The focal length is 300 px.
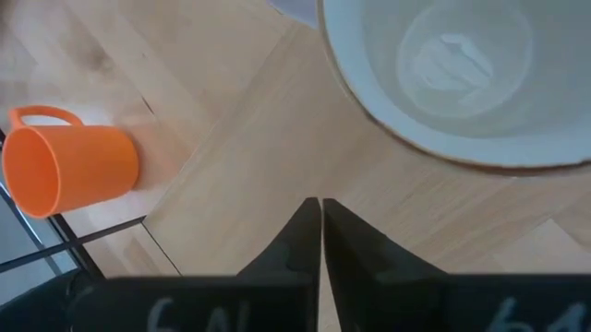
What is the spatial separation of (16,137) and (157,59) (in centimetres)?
14.9

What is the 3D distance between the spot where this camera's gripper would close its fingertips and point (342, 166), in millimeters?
108

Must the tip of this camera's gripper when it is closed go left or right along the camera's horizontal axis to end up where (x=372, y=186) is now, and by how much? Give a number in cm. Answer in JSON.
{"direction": "right", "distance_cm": 4.3}

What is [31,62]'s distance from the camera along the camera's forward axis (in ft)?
1.31

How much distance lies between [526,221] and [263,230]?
17.6cm

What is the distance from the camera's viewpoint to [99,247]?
15.67 inches

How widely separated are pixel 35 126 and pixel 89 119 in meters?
0.11

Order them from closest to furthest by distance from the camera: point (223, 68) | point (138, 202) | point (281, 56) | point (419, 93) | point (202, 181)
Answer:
point (419, 93), point (281, 56), point (202, 181), point (223, 68), point (138, 202)

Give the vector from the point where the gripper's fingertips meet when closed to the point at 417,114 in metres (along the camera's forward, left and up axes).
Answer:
(0.079, -0.067, 0.050)

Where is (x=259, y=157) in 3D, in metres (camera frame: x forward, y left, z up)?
(0.237, 0.028, 0.006)

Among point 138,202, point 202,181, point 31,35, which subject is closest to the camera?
point 202,181

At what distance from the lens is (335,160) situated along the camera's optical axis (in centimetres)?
21.4

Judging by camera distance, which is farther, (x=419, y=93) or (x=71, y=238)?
(x=71, y=238)

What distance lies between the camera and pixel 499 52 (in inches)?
6.76

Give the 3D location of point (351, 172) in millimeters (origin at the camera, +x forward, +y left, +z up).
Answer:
(211, -40, -5)

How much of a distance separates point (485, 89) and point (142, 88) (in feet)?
1.05

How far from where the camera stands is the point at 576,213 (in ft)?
0.66

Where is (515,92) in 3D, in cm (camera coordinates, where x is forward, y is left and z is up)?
(17.1, -12.7, 4.2)

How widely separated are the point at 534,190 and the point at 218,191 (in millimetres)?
220

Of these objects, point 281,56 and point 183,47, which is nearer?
point 281,56

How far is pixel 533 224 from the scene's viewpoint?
175 mm

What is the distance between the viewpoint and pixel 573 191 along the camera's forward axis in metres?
0.17

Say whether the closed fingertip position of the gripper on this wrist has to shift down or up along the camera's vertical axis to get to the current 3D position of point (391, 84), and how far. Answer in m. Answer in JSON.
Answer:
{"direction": "up", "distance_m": 0.070}

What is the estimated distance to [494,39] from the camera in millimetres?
172

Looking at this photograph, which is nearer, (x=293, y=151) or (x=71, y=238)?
(x=293, y=151)

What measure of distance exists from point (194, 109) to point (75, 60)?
191 millimetres

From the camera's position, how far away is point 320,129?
216 millimetres
